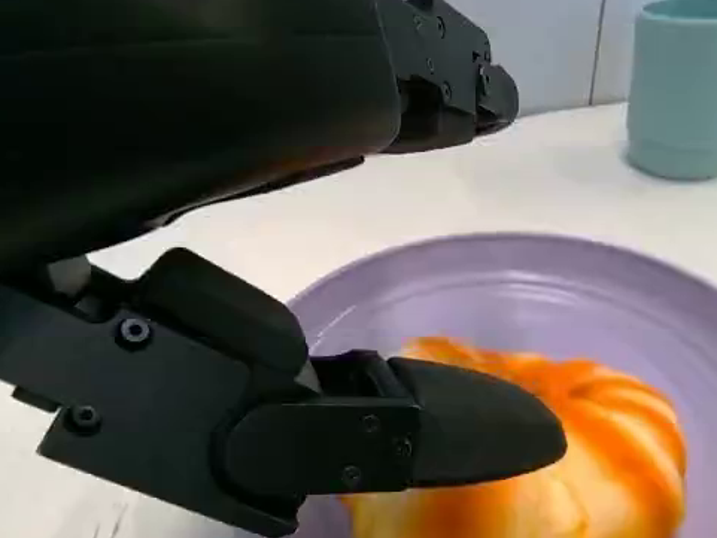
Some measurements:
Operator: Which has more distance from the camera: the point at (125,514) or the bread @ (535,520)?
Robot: The point at (125,514).
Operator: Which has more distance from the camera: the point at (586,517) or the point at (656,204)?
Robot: The point at (656,204).
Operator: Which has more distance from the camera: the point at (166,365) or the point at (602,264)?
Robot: The point at (602,264).
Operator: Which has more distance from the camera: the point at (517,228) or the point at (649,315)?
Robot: The point at (517,228).
